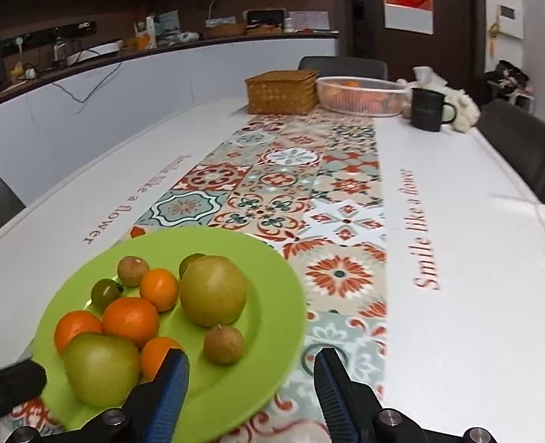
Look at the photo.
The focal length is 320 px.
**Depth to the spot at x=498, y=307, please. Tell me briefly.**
The spot at x=498, y=307 appears at a camera distance of 22.7 cm.

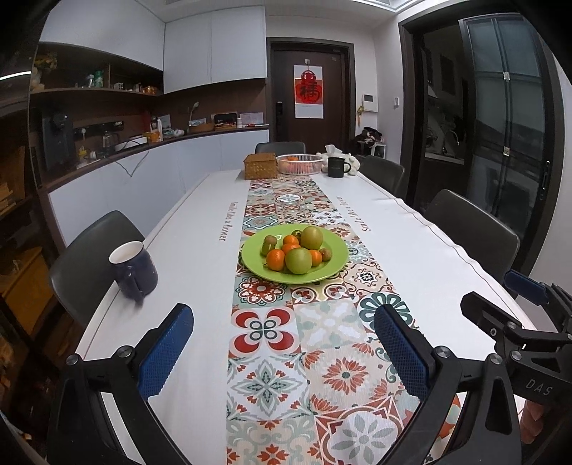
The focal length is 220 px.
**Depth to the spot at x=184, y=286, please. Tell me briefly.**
The spot at x=184, y=286 appears at a camera distance of 38.4 cm.

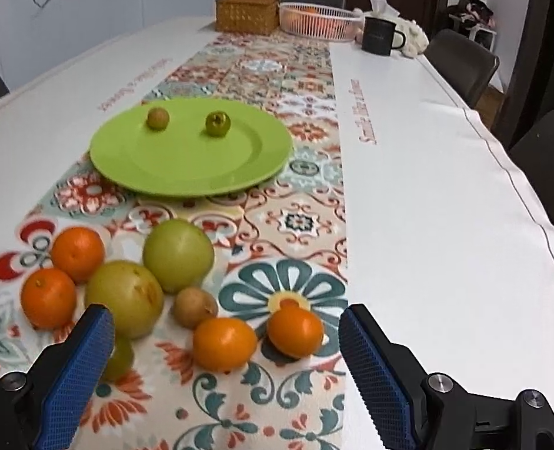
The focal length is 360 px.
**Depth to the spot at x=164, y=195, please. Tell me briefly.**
The spot at x=164, y=195 appears at a camera distance of 29.3 cm.

